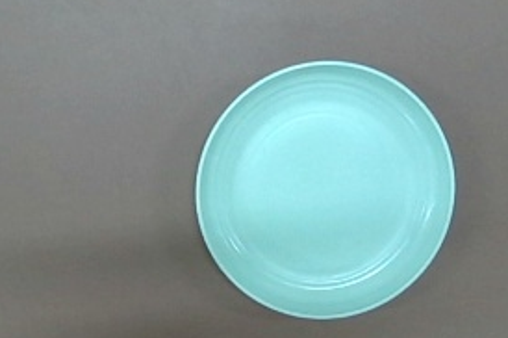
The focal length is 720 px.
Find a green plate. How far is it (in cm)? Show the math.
Position in the image: (323, 192)
Endpoints: (197, 190), (453, 190)
Size in the image = 453 - 197 = 256 px
Actual size: about 19.5 cm
Distance from the camera = focal length * actual size / size in the image = 720 * 19.5 / 256 = 54.8 cm
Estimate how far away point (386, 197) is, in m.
0.567
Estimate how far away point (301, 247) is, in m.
0.571
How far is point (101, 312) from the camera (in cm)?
58.0
